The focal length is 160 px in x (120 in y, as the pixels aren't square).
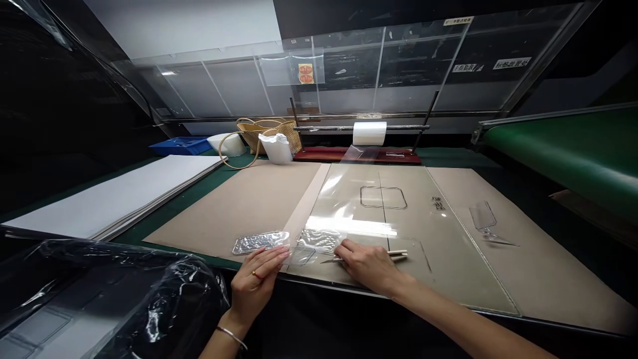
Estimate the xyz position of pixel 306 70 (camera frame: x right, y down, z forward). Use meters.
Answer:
(-0.067, -0.512, 0.563)

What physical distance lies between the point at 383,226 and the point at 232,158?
0.76m

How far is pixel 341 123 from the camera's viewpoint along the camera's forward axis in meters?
0.68

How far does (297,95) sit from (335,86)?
6.25 inches

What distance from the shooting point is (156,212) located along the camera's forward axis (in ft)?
1.55

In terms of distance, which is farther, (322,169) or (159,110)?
(159,110)

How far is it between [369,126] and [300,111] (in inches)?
13.26

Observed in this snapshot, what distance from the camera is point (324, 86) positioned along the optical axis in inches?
23.33

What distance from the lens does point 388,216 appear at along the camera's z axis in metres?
0.39

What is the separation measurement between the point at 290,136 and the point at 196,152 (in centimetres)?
55.0

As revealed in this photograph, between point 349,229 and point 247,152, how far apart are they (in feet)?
2.33

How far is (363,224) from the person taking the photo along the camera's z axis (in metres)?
0.37

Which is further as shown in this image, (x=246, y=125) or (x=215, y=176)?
(x=246, y=125)

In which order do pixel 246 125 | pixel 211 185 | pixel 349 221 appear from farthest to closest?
pixel 246 125
pixel 211 185
pixel 349 221

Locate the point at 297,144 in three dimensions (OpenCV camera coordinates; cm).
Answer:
(-12.2, -20.2, 69.8)

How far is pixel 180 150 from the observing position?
814 millimetres

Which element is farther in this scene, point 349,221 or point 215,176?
point 215,176

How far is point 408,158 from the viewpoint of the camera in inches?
24.44

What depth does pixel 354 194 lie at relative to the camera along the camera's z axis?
464 millimetres

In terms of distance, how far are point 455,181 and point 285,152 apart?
62.7cm

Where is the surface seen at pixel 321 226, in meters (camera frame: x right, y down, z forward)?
(-0.009, 0.145, 0.366)

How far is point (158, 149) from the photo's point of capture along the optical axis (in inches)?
32.37

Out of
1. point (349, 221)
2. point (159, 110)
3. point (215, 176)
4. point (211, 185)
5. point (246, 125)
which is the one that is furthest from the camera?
point (159, 110)
